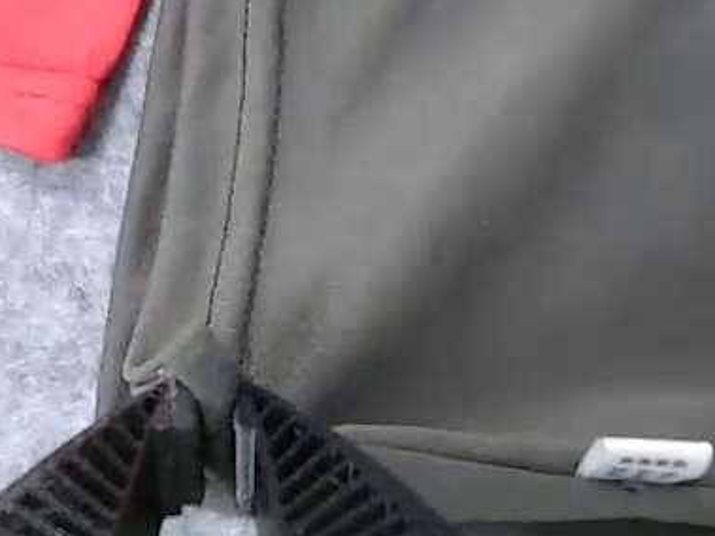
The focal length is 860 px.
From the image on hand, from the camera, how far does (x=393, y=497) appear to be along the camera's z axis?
0.10 metres

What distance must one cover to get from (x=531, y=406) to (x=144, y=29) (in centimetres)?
10.3

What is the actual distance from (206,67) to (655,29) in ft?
0.27

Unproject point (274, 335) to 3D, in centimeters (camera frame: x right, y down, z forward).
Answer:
(-1.5, 1.2, 15.2)

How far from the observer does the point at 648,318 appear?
6.47 inches

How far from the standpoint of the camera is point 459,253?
0.16 m

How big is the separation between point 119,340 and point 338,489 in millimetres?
75

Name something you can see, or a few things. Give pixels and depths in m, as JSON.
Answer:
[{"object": "olive shirt", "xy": [512, 153], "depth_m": 0.158}, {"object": "small white label", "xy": [646, 463], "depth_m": 0.154}]

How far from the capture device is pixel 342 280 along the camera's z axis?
15.4 cm

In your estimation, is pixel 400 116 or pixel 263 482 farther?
pixel 400 116

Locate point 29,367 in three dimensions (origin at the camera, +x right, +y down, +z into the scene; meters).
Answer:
(-0.065, 0.020, 0.165)

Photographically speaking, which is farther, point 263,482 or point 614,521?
point 614,521

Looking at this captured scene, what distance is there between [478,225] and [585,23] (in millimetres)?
41

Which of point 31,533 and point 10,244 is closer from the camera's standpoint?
point 31,533

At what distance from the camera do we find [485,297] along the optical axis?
16.0cm

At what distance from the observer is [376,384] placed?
0.16 m

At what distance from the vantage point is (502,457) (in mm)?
156

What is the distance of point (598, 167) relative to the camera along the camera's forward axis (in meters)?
0.16
